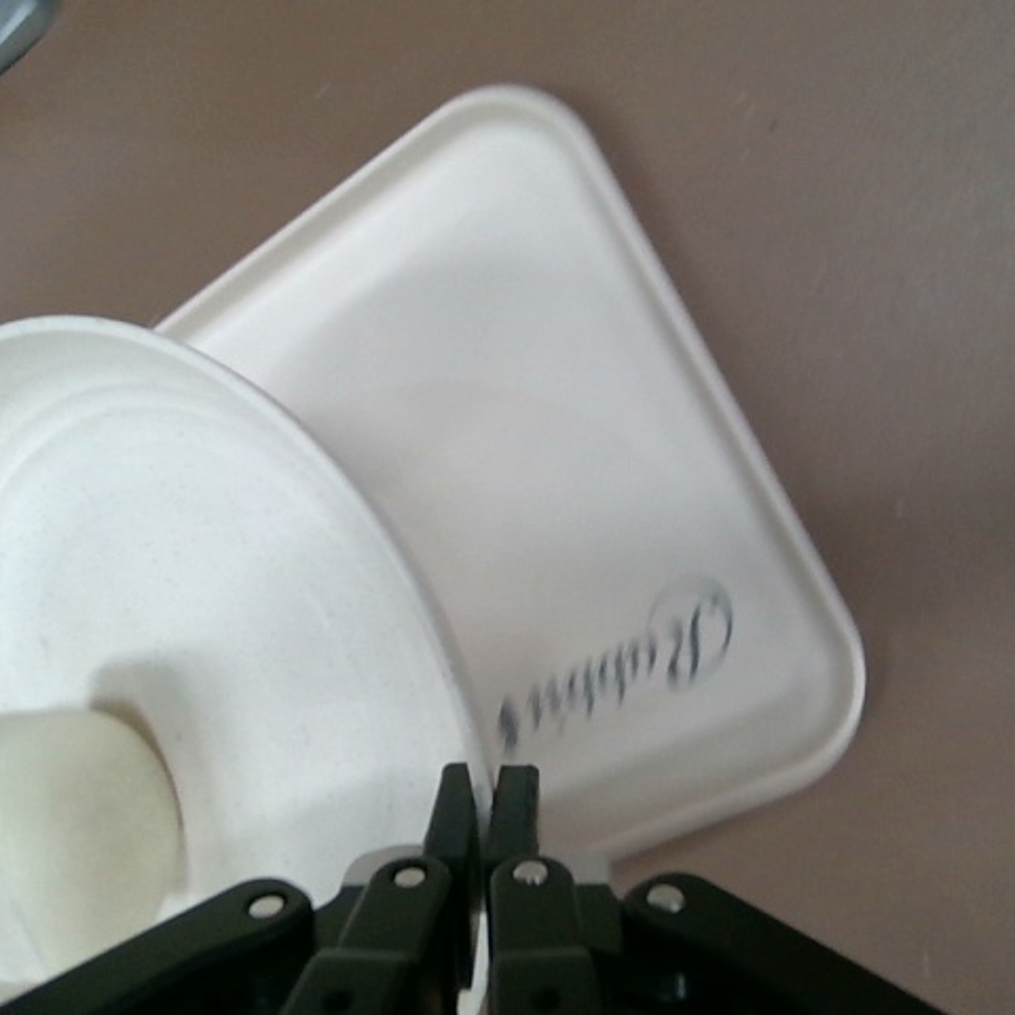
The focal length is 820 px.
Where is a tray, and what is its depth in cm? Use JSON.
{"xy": [582, 485], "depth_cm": 24.8}
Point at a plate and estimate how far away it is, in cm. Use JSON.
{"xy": [98, 550], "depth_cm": 18.0}
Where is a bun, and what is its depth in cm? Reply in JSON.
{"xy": [43, 813], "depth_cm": 17.0}
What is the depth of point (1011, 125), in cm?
20.6
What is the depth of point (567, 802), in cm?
26.0
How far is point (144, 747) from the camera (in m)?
0.19
